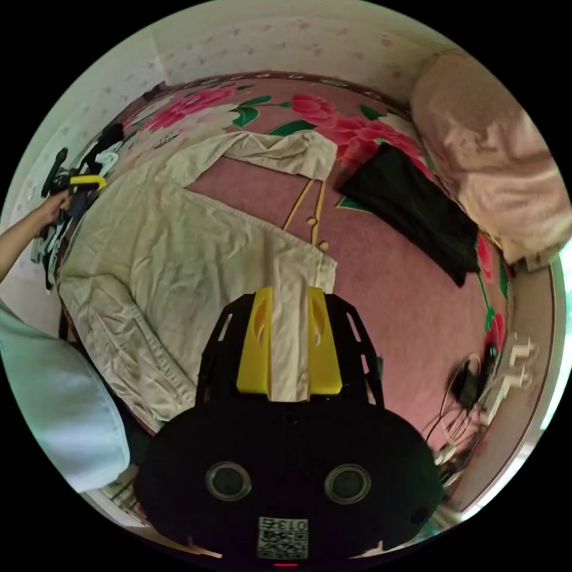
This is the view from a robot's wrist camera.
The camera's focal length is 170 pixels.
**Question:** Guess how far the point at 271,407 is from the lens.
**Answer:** 4.8 cm

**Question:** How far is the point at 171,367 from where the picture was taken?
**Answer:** 19.6 cm

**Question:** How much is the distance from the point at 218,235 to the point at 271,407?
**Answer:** 25.0 cm

